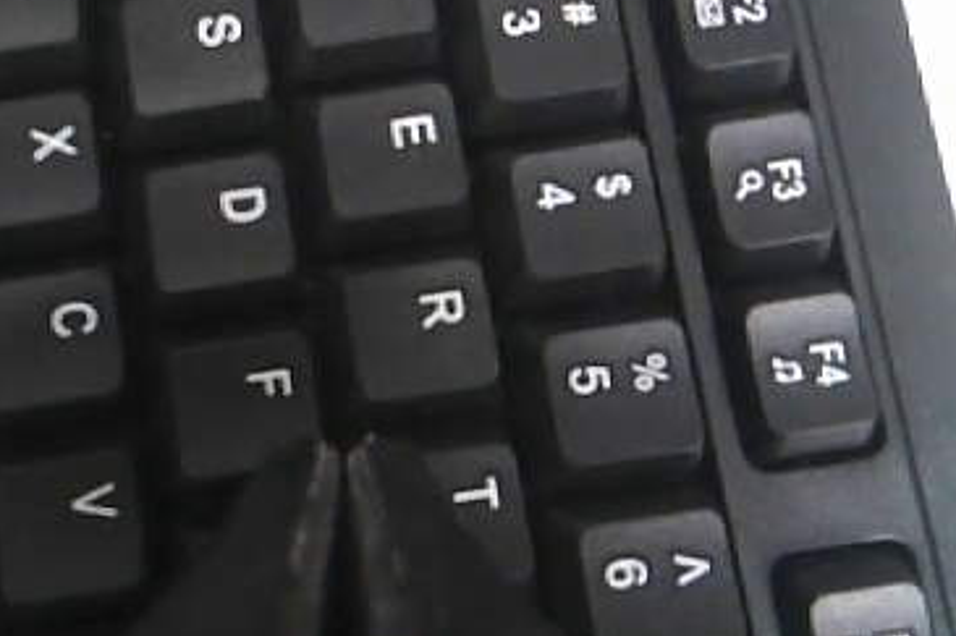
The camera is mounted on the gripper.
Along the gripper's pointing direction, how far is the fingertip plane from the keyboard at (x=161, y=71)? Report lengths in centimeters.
3
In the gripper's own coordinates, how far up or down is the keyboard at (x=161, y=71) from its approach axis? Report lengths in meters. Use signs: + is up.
0.04
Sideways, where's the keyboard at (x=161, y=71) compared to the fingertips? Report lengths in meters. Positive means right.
-0.02
